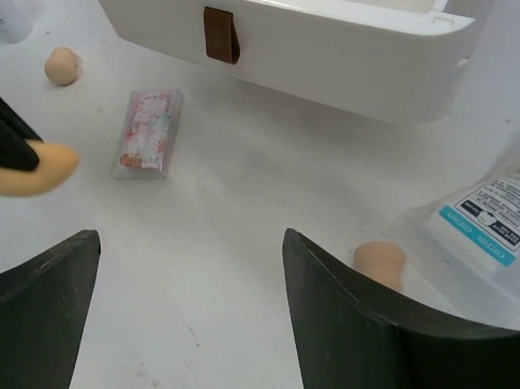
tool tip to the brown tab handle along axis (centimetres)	16.2
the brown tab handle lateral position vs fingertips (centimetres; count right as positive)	1.5
